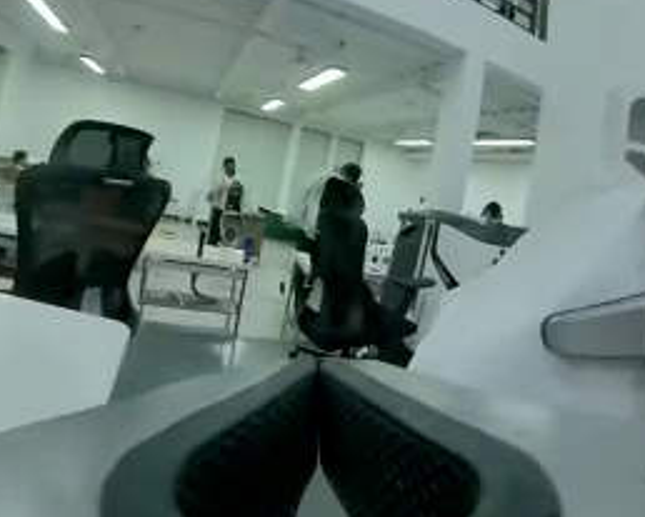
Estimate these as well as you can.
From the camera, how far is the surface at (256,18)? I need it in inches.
Approx. 126.1 in
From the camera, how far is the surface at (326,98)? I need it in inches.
Approx. 193.8 in
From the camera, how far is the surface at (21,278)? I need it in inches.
Approx. 37.9 in
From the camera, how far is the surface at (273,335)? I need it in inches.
Approx. 110.3 in
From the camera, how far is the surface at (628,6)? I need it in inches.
Approx. 84.9 in
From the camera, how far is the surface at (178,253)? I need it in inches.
Approx. 94.4 in
